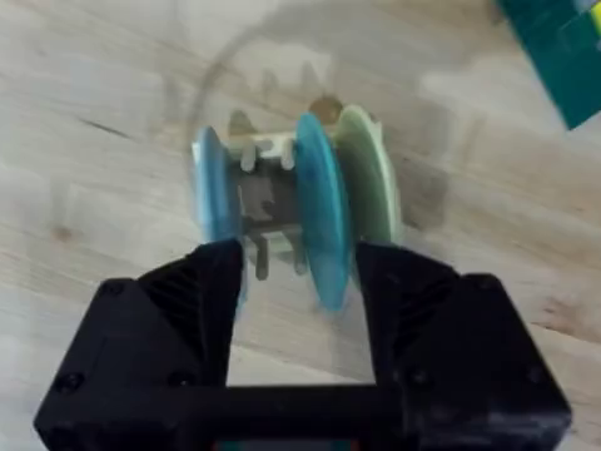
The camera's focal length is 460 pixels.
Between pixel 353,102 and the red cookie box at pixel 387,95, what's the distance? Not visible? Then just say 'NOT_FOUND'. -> NOT_FOUND
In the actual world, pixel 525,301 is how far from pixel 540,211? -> roughly 7.5 cm
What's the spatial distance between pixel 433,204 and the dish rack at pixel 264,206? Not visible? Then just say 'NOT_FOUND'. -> roughly 12.4 cm
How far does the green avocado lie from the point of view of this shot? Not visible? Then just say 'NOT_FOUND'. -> NOT_FOUND
